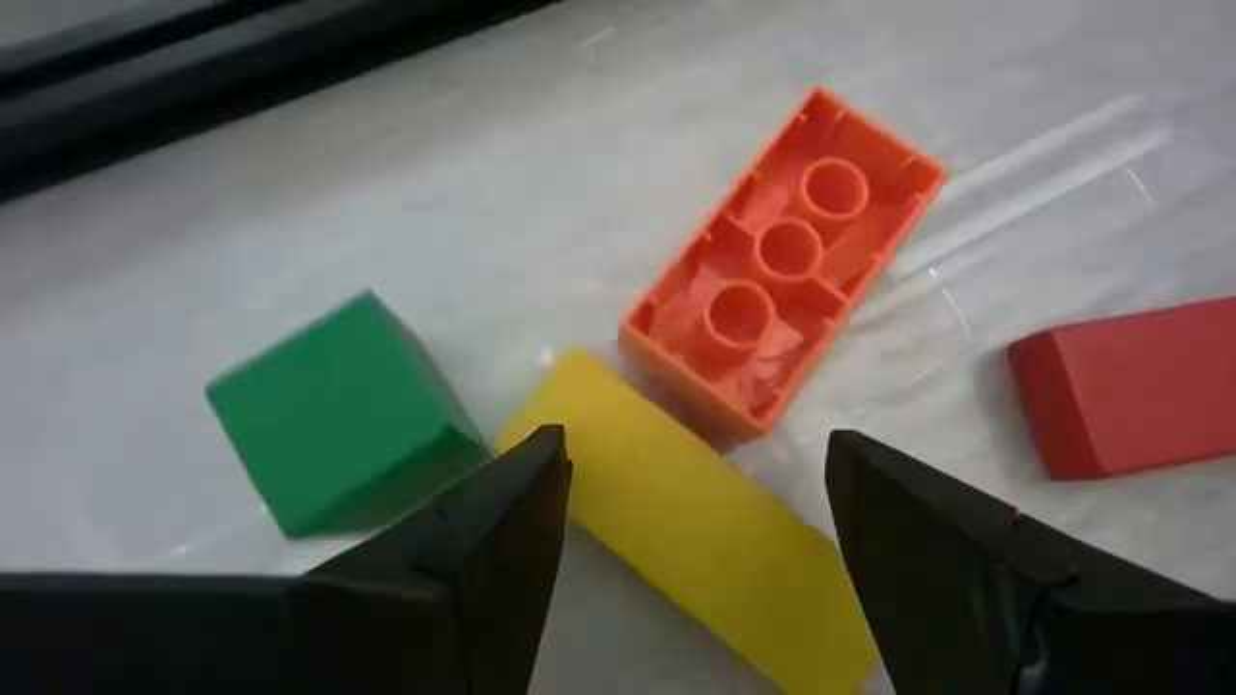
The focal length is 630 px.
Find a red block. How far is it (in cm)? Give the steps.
Position in the image: (1126, 377)
Opposite edges: (1120, 318), (1146, 468)
Size in the image = √((1146 - 1120)² + (468 - 318)²) = 152 px
True size ≈ 2.9 cm
Depth = focal length · true size / size in the image = 630 · 2.9 / 152 = 12.0 cm
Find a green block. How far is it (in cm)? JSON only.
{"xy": [350, 427], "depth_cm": 9.9}
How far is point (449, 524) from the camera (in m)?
0.071
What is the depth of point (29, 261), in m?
0.135
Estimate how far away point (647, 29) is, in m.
0.154
